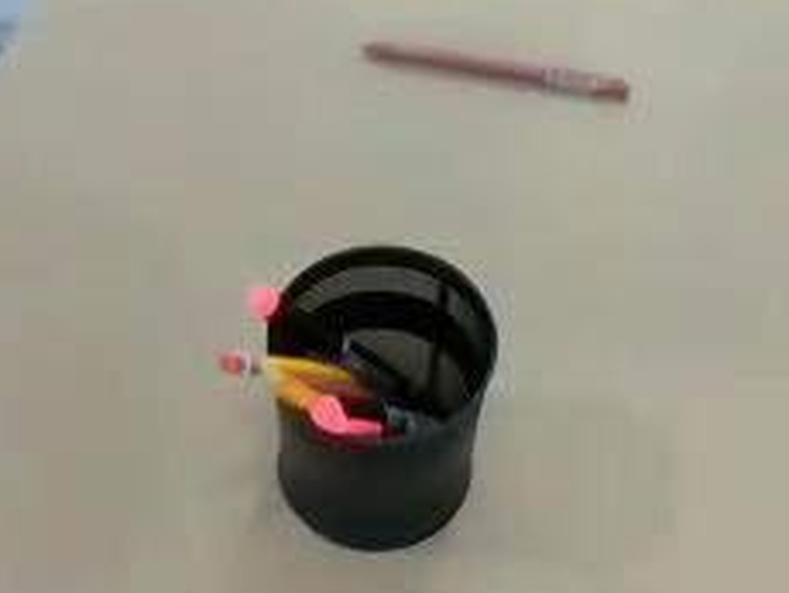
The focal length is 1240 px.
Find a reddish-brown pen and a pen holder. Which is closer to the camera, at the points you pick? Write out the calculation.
Reddish-brown pen: pixel (564, 80), depth ~ 62.3 cm
Pen holder: pixel (389, 313), depth ~ 48.1 cm
Depths: 48.1 < 62.3
Closer to the camera: pen holder
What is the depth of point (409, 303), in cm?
47.4
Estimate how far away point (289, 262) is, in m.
0.576
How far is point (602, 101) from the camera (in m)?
0.622
